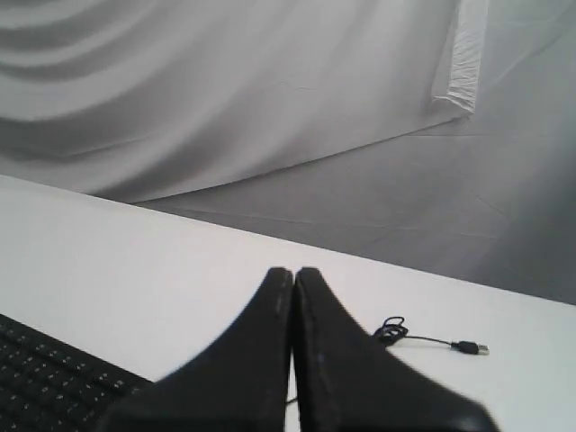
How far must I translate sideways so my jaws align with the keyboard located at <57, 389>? It's 7.8in left.
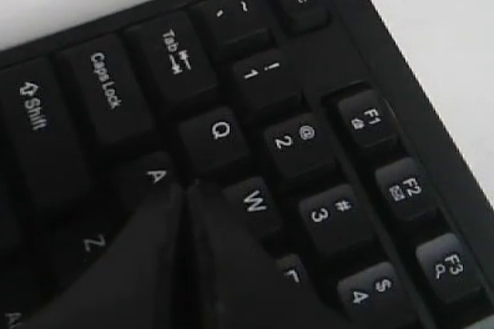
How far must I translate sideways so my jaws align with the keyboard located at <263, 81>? It's 0.8in right.
